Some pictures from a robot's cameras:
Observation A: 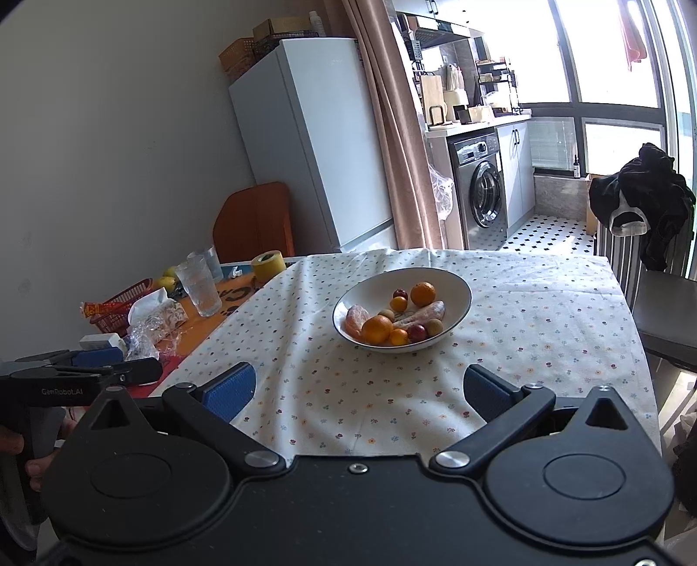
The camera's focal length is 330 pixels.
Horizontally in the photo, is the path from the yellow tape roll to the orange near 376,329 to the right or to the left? right
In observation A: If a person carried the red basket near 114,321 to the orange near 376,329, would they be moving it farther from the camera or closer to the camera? closer
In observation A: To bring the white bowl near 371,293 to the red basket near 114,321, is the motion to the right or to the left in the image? left
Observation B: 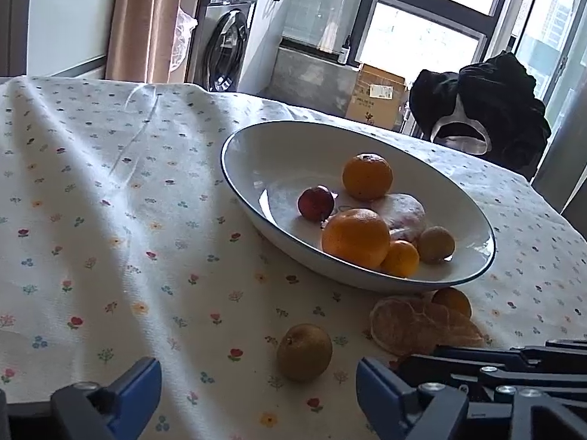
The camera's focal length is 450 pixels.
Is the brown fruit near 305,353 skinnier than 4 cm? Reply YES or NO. YES
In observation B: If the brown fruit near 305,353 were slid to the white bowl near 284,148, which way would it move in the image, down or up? up
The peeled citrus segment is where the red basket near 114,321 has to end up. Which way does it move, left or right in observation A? right
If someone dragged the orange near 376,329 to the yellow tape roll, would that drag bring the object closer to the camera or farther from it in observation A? farther
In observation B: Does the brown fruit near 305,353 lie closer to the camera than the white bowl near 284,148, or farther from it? closer
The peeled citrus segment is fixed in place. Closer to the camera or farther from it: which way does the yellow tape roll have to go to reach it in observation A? closer
